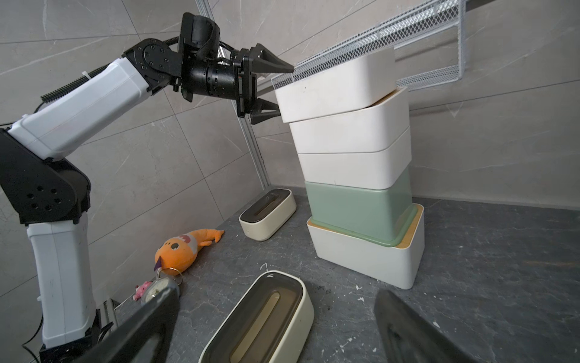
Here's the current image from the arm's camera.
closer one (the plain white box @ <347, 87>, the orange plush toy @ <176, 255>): plain white box
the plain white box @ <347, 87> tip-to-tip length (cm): 18.7
